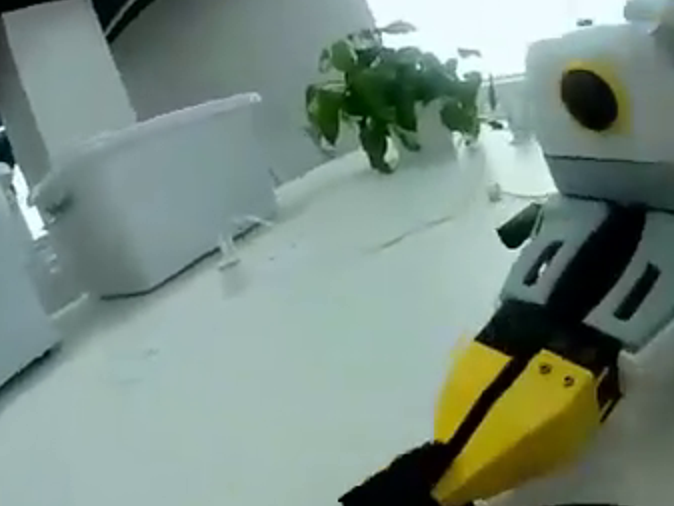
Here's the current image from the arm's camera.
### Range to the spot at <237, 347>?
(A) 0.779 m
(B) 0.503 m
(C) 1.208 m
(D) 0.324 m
D

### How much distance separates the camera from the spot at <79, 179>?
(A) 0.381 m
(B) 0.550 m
B

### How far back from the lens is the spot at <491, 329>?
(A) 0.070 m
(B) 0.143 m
B

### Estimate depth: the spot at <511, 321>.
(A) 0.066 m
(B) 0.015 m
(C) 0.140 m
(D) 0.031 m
C

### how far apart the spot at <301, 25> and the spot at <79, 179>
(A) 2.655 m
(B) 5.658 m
A

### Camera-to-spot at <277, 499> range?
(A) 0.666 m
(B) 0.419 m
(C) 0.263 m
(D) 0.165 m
D

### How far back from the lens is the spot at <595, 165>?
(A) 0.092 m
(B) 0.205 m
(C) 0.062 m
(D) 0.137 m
D

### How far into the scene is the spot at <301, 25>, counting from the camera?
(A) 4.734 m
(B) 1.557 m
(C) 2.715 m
C

